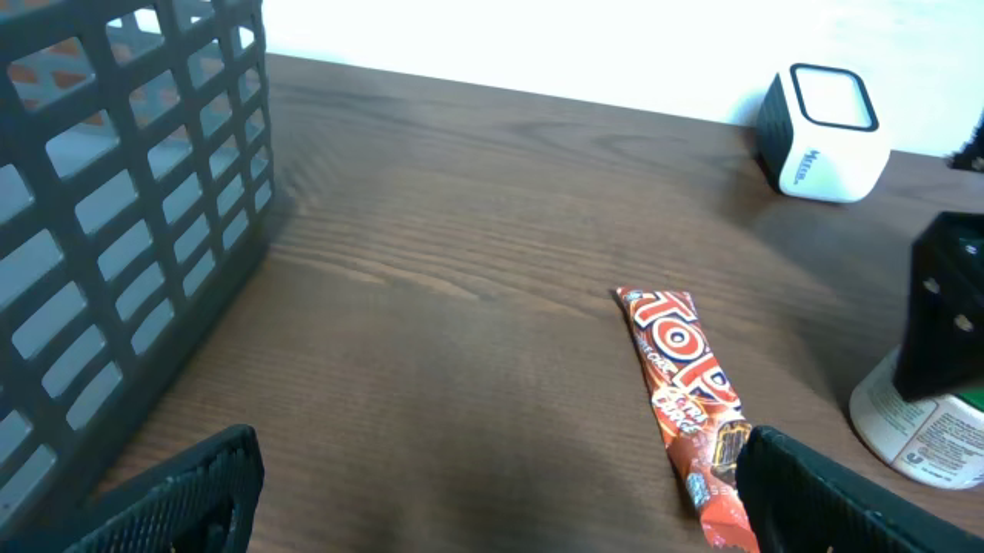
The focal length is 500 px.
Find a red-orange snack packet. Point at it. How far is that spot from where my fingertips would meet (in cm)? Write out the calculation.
Where the fingertips would meet: pixel (489, 454), depth ≈ 9.5 cm
Red-orange snack packet: pixel (704, 429), depth ≈ 24.5 cm
Forward = object depth - fingertip depth = 24.5 - 9.5 = 15.0 cm
Right of the fingertips ≈ 10.5 cm
Down from the fingertips ≈ 4.1 cm
Straight-line distance = √(forward² + right² + down²) = √(15.0² + 10.5² + 4.1²) = 18.8 cm
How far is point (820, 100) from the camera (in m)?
0.44
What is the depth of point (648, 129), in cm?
54.3
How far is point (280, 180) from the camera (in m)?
0.39
